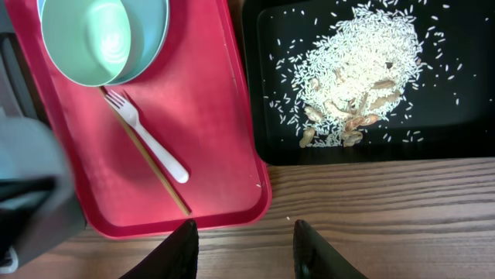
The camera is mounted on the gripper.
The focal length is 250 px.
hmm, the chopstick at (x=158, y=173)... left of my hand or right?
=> Left.
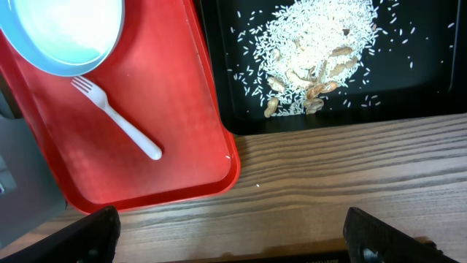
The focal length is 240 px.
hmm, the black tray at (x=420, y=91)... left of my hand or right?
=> Right.
